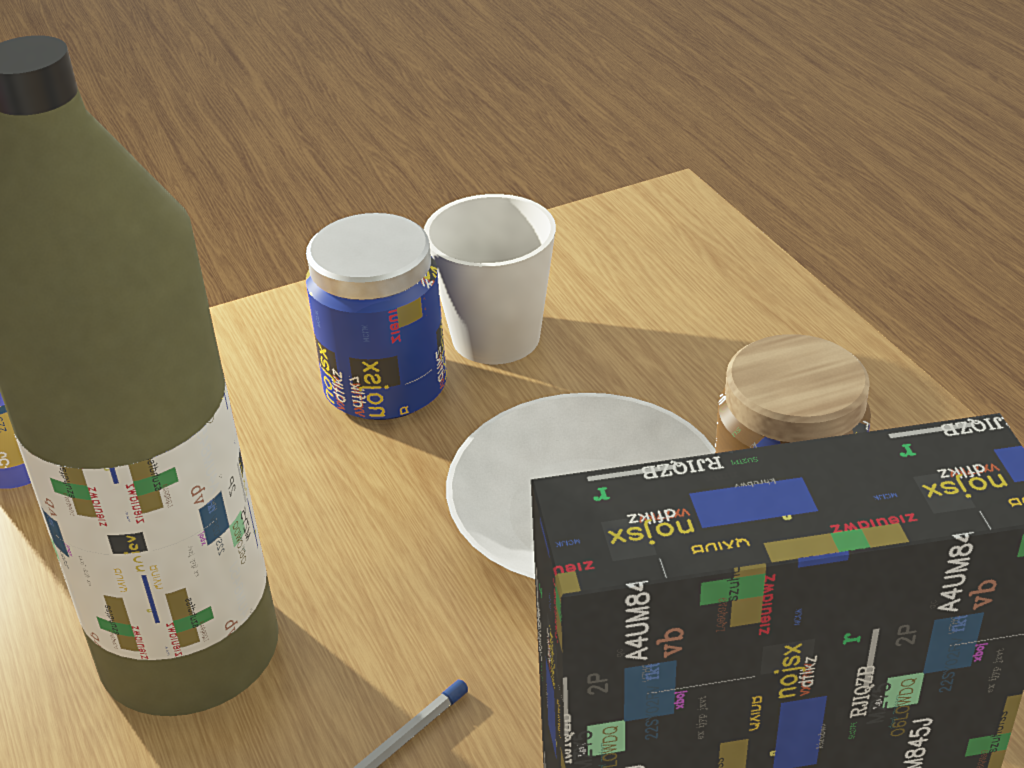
Operator: Relative to the camera, is the cup at (493,293) farther off than the spot at (205,357)? Return JSON.
Robot: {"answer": true}
Operator: Let me know how far beyond the spot at (943,733) the jar at (376,315) sits along the viewing direction. Measure in mm. Return JSON.
Robot: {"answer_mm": 256}
Operator: Of the spot at (598,259) and the bottle at (123,402), which sits deeper in the scene? Return JSON.
Robot: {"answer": "spot at (598,259)"}
Operator: How far from the camera would you say the spot at (542,452) is? Measure in mm. Return JSON.
Robot: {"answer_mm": 775}
